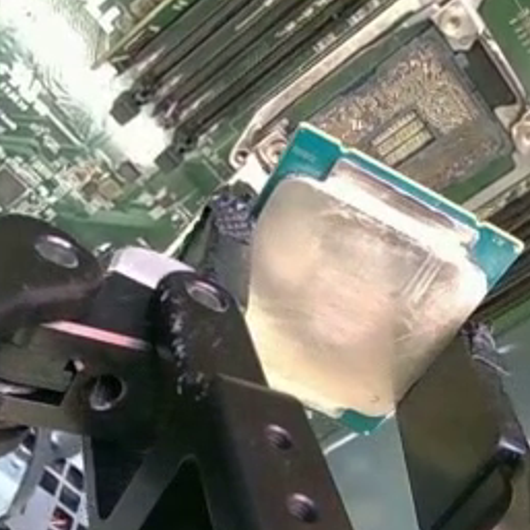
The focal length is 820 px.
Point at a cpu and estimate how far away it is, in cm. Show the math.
Position in the image: (368, 289)
Opposite edges: (257, 200), (440, 348)
Size in pixels = sqrt((440 - 257)^2 + (348 - 200)^2) = 235 px
Physical size ≈ 4.4 cm
Distance = focal length * physical size / size in pixels = 820 * 4.4 / 235 = 15.4 cm
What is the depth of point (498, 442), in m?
0.125
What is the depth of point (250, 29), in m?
0.258
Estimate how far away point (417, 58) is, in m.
0.262
